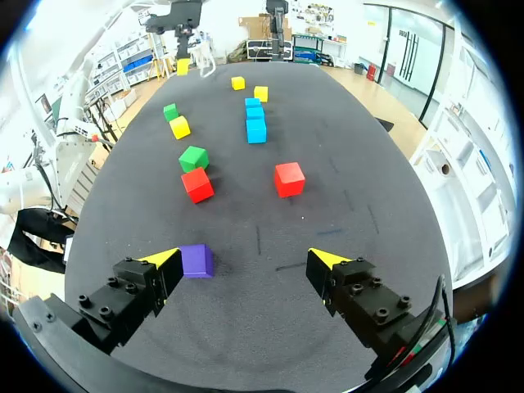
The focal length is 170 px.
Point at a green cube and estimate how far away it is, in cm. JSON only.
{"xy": [193, 159], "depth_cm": 22.8}
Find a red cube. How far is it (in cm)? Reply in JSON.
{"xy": [290, 180], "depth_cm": 19.9}
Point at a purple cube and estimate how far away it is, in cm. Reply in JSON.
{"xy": [197, 255], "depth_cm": 15.1}
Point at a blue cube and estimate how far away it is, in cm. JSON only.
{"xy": [257, 131], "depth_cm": 26.5}
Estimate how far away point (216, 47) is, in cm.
287.8
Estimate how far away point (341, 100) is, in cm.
39.0
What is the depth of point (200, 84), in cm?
48.1
